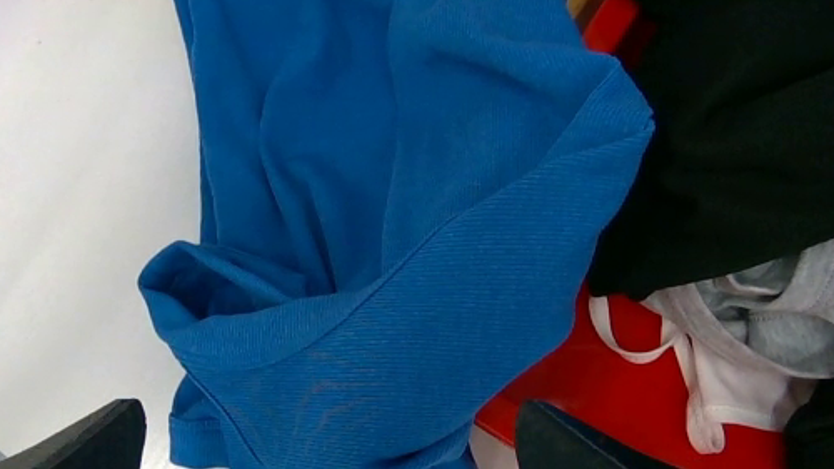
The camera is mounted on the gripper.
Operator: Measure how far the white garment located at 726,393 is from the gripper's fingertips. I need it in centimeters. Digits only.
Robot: 21.2
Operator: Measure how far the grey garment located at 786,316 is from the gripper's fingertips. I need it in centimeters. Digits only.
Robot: 20.7
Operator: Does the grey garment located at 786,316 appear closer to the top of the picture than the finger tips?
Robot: yes
